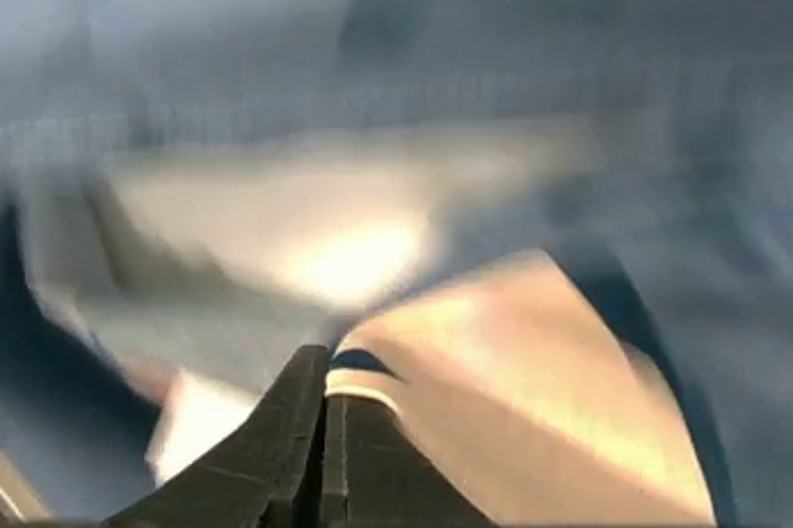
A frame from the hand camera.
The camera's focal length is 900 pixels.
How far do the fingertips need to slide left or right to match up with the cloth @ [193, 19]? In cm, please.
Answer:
3.4 cm left.
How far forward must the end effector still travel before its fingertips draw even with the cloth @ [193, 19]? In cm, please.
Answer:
8.6 cm.
